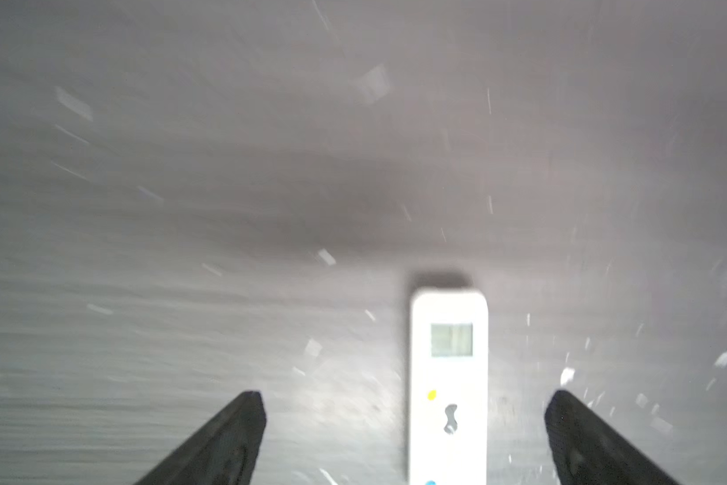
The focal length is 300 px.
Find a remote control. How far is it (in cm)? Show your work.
Pixel: (448, 401)
Endpoints: (408, 401), (487, 402)
Apparent span = √((487 - 408)² + (402 - 401)²) = 79 px
True span ≈ 5.2 cm
Depth = focal length × true span / apparent span = 300 × 5.2 / 79 = 19.7 cm
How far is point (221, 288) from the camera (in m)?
0.19
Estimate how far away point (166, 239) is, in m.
0.19
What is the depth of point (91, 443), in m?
0.18
